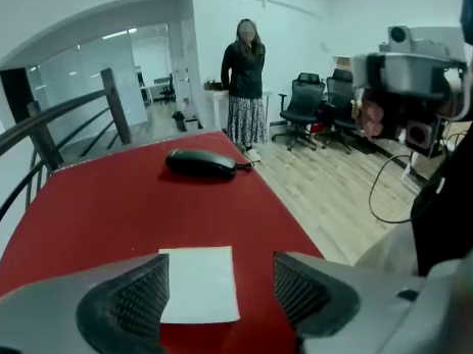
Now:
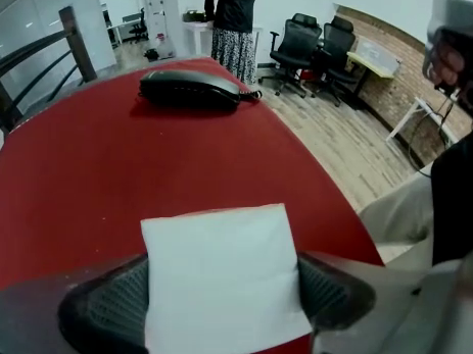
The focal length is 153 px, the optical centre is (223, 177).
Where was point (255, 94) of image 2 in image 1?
[249, 165]
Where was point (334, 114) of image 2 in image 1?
[345, 162]
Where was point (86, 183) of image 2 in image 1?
[123, 225]
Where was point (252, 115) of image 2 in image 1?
[246, 182]
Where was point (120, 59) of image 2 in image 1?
[150, 117]
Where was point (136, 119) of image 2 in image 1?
[162, 183]
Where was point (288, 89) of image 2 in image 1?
[299, 143]
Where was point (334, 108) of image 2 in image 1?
[345, 156]
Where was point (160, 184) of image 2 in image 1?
[175, 231]
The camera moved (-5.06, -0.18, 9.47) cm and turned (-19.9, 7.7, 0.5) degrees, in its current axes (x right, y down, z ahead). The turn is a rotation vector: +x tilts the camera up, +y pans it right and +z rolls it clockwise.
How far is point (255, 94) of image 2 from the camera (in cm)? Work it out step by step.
Match in image 1: (249, 165)
Lens distortion: too large to triangulate
Estimated depth ≈ 30.1 cm
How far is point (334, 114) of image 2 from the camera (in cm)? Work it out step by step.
Match in image 1: (345, 162)
Lens distortion: too large to triangulate
Estimated depth ≈ 169.4 cm
